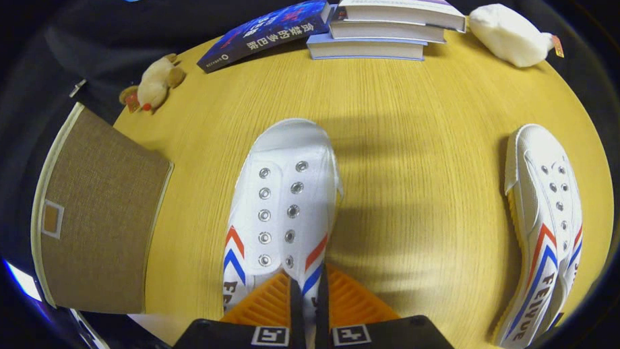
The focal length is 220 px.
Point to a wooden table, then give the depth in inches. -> (414, 131), 8 in
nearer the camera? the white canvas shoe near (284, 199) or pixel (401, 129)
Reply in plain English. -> The white canvas shoe near (284, 199).
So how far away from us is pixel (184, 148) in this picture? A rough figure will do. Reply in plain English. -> I'd say 11 in.
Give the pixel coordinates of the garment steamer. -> I can't tell, because I don't see any garment steamer.
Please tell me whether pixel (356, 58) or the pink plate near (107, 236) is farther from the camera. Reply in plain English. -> This image doesn't seem to have a pink plate in it.
